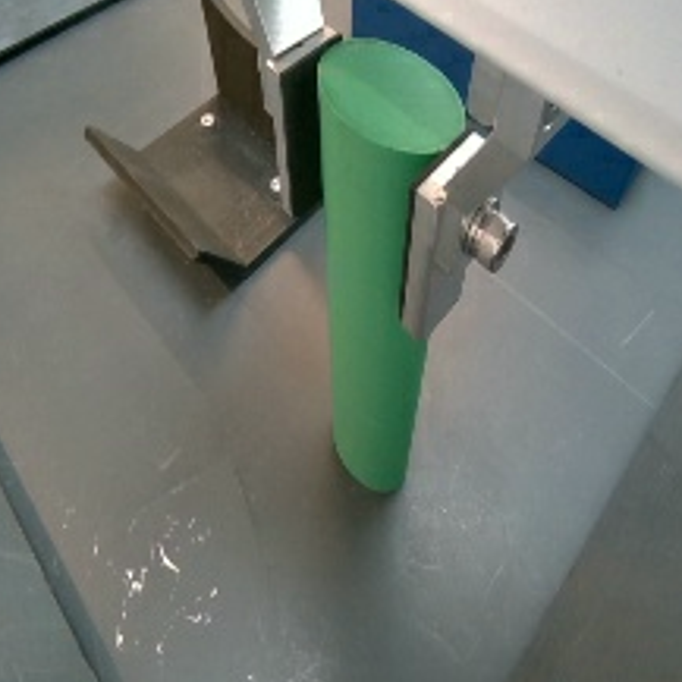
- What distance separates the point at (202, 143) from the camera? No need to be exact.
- I'd estimate 0.34 meters.
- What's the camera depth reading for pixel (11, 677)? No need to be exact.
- Around 0.18 meters.
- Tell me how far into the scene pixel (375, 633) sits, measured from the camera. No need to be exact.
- I'd estimate 0.21 meters.
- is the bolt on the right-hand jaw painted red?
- No, it's bare silver metal.
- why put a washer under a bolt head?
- It spreads the clamping load and protects the surface underneath.
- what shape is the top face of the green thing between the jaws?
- A pointed oval, like a leaf.
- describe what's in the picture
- A gripper's metal jaws are on either side of an upright green post above a scuffed grey surface, with a dark angled bracket to the left and something blue behind.
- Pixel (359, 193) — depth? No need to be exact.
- I'd say 0.13 meters.
